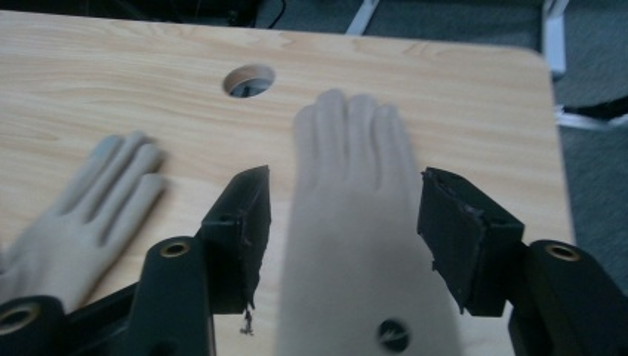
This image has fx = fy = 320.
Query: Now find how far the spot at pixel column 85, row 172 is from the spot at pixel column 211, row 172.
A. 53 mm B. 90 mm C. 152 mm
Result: B. 90 mm
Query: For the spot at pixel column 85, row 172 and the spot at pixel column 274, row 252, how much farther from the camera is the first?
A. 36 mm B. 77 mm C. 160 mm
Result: A. 36 mm
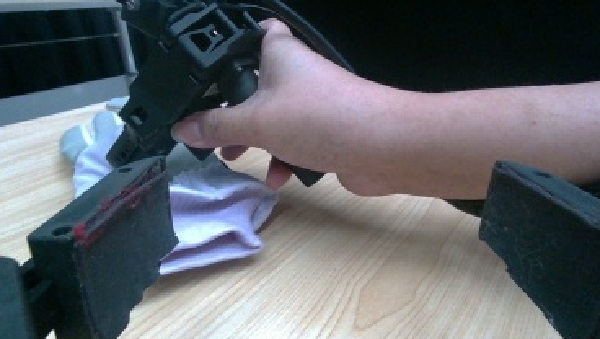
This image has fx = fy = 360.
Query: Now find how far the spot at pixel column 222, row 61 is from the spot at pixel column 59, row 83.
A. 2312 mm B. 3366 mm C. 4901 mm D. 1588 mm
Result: D. 1588 mm
